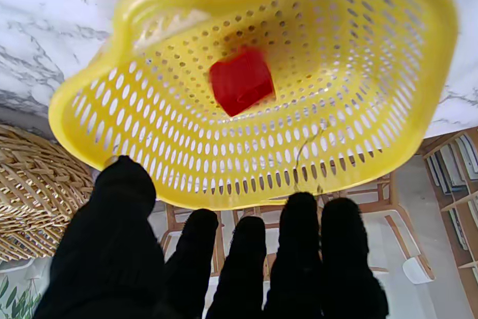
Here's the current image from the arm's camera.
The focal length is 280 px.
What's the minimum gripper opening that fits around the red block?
Measured across, the red block comes to 0.035m.

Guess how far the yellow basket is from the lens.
Measured from the camera, the yellow basket is 0.152m away.

